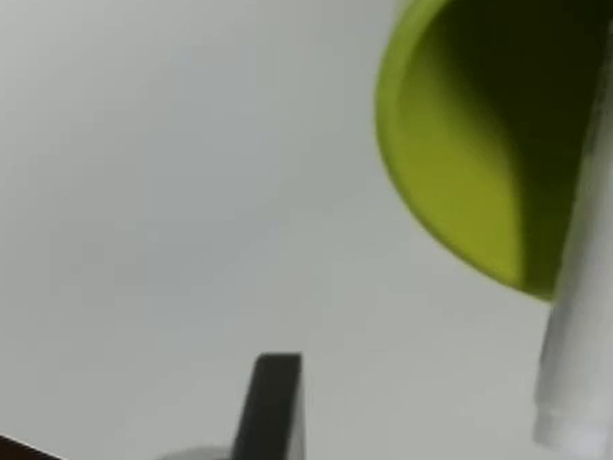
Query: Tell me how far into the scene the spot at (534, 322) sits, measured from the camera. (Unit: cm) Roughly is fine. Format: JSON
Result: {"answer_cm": 36}
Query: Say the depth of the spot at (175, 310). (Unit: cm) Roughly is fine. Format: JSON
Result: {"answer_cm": 41}
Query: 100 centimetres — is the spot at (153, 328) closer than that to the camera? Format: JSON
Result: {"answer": true}
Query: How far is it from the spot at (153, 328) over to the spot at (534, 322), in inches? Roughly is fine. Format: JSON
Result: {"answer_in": 7}
